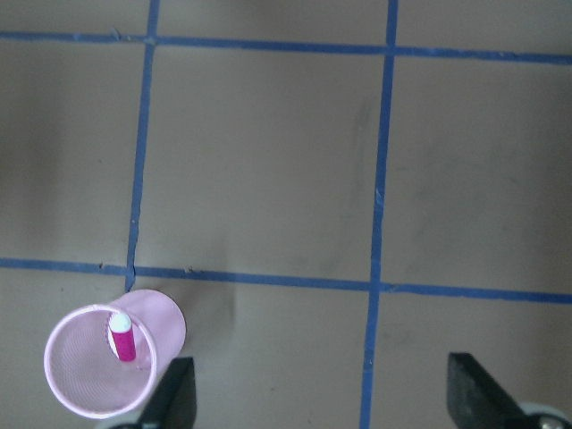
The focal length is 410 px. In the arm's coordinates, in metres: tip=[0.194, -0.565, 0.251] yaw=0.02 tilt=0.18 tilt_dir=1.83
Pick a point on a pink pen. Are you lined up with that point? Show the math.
Pink pen: at (120, 322)
Where the gripper would land: (312, 293)
Offset right in the picture ≈ -0.143 m
Offset up in the picture ≈ -0.005 m
Picture right, in the arm's axes = (cos(yaw), sin(yaw)) = (cos(0.02), sin(0.02)) = (1.000, 0.020)
Picture up, in the arm's axes = (-sin(yaw), cos(yaw)) = (-0.020, 1.000)
Move = offset right · picture right + offset up · picture up = -0.143 · (1.000, 0.020) + (-0.005) · (-0.020, 1.000) = (-0.143, -0.008) m
Target = tip + move = (0.194, -0.565) + (-0.143, -0.008) = (0.051, -0.573) m
Distance to move = √((-0.143)² + (-0.008)²) = 0.143 m
Lined up (within 0.02 m)? 0.143 ≥ 0.02, so no
